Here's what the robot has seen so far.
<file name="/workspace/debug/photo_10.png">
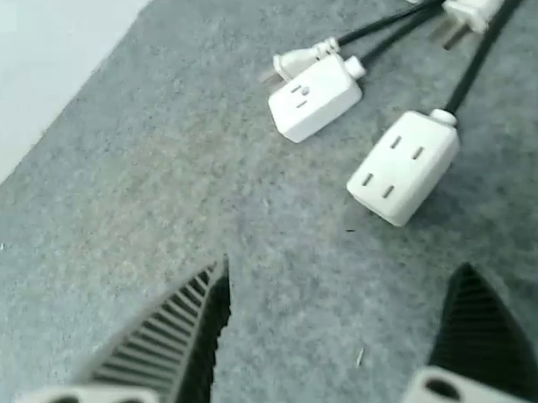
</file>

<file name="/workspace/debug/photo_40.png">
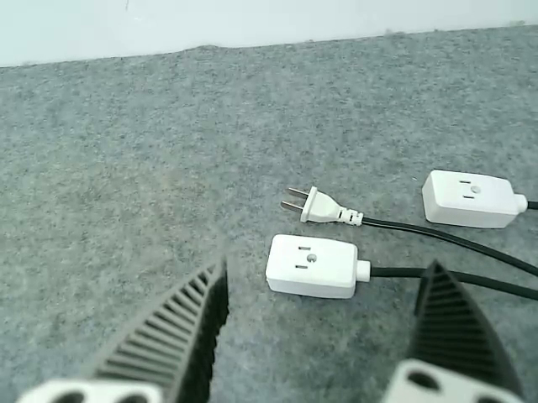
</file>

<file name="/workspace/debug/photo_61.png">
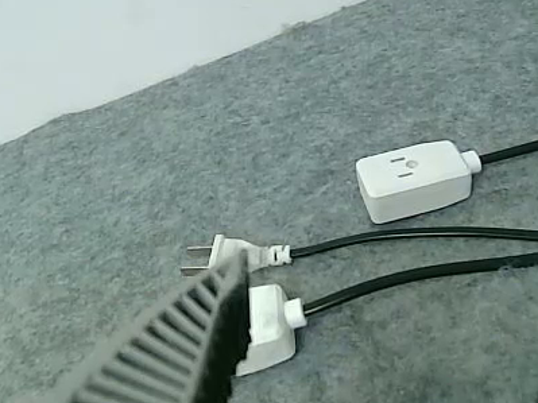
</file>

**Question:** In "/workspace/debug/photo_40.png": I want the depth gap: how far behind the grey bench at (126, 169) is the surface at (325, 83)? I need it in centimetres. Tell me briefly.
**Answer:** My estimate is 5 centimetres.

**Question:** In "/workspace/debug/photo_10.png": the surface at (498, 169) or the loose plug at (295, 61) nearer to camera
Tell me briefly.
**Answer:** Pretty sure it's the surface at (498, 169).

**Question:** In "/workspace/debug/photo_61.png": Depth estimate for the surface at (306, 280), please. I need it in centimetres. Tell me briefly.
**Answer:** It's roughly 28 centimetres from the lens.

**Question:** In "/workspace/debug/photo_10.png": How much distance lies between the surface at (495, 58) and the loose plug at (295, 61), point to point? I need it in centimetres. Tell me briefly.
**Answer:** Best guess: 10 centimetres.

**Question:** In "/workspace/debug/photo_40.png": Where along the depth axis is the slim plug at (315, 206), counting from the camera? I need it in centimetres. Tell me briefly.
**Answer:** 25 centimetres, roughly.

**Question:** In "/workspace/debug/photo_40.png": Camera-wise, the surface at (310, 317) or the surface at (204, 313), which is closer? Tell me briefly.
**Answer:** The surface at (204, 313) is nearer the lens.

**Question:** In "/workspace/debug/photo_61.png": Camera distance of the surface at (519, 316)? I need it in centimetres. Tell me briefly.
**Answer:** Looks like 23 centimetres.

